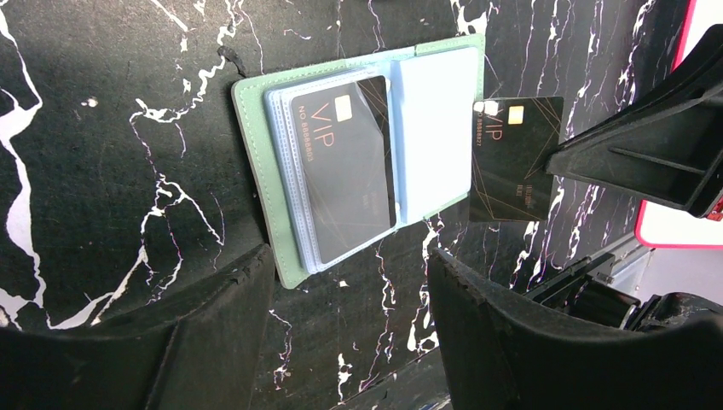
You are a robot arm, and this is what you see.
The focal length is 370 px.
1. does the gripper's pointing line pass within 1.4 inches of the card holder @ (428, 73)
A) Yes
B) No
B)
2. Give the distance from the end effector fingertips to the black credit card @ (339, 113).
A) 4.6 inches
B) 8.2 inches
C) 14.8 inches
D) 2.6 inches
D)
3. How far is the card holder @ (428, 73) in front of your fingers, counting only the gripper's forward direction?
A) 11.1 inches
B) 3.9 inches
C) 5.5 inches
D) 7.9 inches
B)
